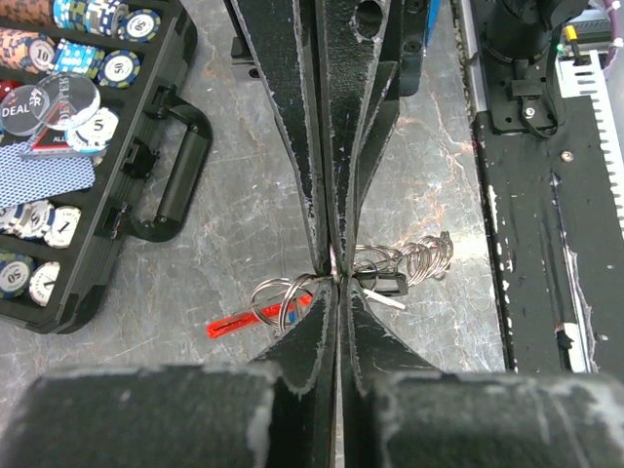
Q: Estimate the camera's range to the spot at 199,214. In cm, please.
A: approximately 42.7 cm
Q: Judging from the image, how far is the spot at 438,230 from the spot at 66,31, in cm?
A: approximately 41.0 cm
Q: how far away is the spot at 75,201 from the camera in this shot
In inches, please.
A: approximately 15.3 in
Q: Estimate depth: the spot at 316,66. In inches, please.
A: approximately 4.8 in
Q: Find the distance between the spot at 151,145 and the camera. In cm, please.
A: approximately 41.5 cm
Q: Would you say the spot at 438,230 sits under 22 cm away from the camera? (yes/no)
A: no
